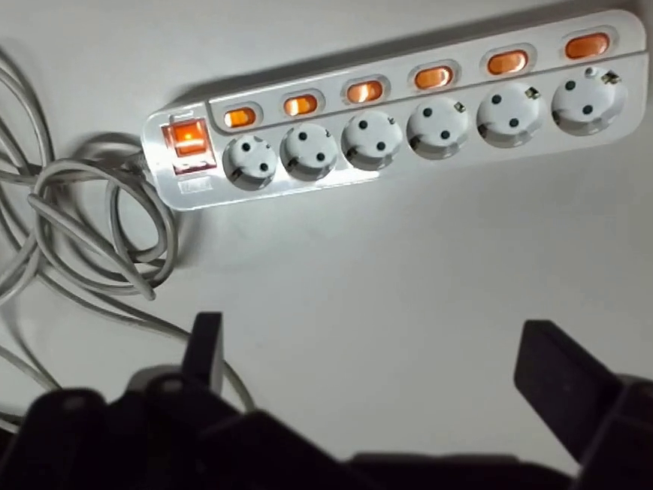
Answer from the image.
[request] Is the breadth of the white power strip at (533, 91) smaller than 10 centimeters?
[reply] Yes
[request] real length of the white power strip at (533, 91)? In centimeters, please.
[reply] 31.5 centimeters
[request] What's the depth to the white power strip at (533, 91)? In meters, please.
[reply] 0.341 meters
